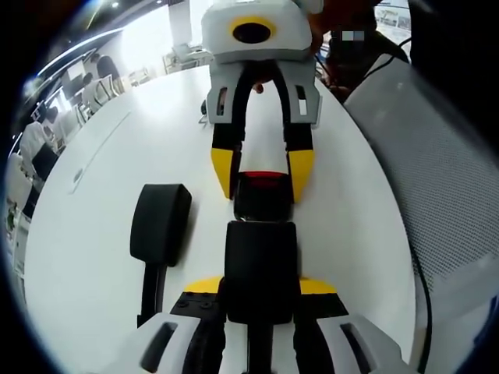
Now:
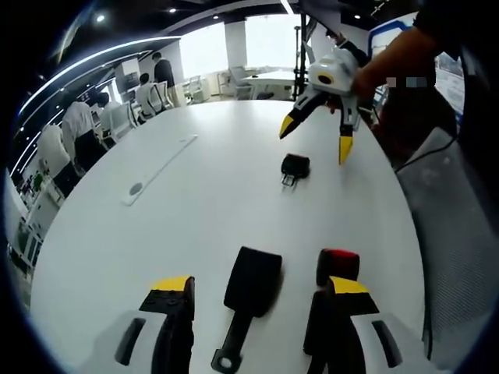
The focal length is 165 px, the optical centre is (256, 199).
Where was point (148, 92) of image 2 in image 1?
[94, 90]
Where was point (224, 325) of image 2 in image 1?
[143, 283]
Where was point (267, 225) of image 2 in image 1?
[183, 162]
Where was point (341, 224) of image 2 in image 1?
[270, 145]
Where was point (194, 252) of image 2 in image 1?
[116, 209]
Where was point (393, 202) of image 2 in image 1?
[339, 124]
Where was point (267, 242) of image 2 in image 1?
[181, 178]
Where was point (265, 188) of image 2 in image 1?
[185, 130]
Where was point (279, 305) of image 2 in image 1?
[196, 247]
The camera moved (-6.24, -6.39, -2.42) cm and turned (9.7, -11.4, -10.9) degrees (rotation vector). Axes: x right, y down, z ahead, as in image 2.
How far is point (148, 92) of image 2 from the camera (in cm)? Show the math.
In image 1: (94, 90)
Lens distortion: too large to triangulate
Depth ≈ 182.2 cm
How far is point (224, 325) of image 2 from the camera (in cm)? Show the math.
In image 1: (143, 283)
Lens distortion: too large to triangulate
Depth ≈ 14.7 cm
